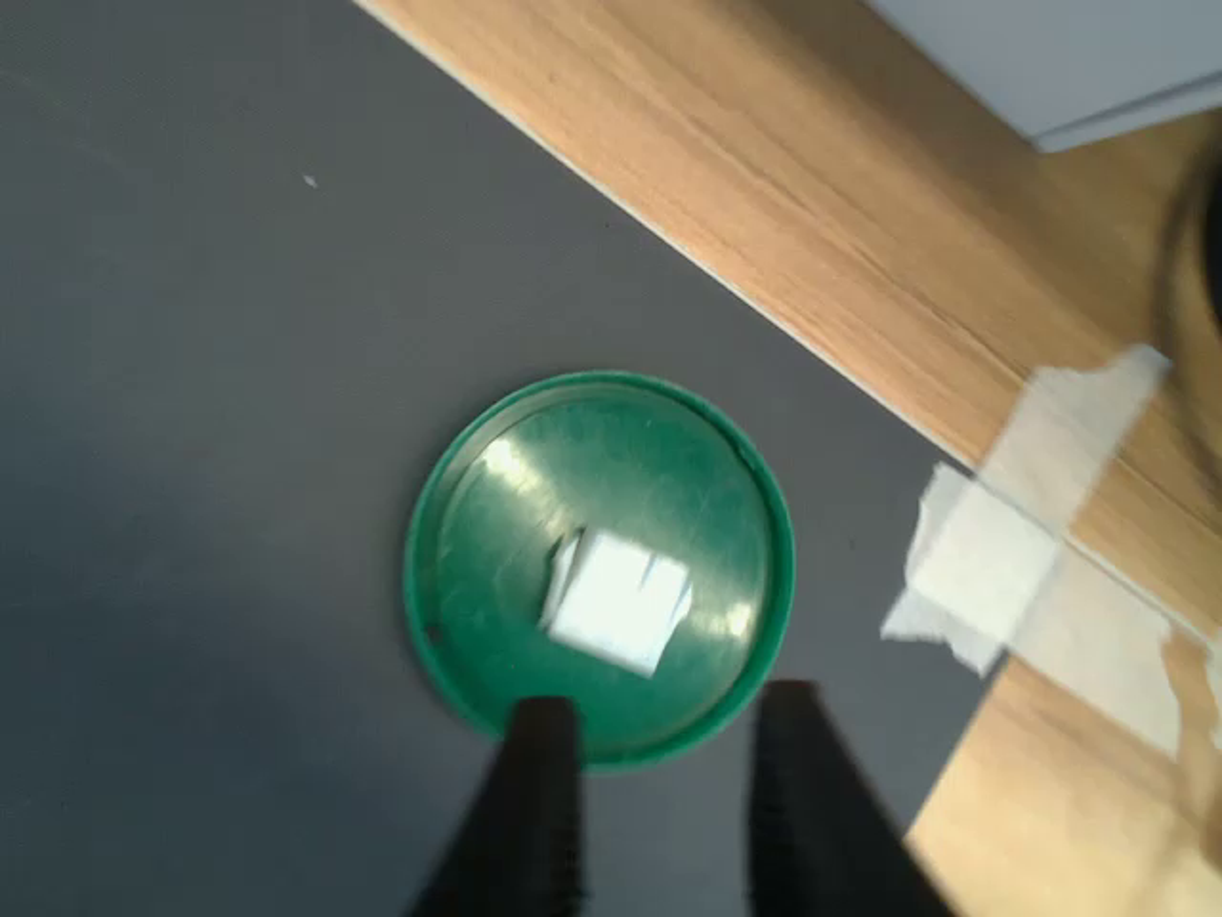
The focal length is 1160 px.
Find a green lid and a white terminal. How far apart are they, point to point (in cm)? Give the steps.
Green lid: pixel (497, 497), depth ≈ 24.9 cm
White terminal: pixel (617, 602), depth ≈ 24.9 cm
Gap across the image ≈ 3.4 cm
Depth gap = 24.9 − 24.9 = 0.0 cm
Distance = √(gap across the image² + depth gap²) = √(3.4² + 0.0²) = 3.4 cm
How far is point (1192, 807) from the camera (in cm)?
31.0
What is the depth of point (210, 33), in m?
0.23
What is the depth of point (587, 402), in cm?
25.3
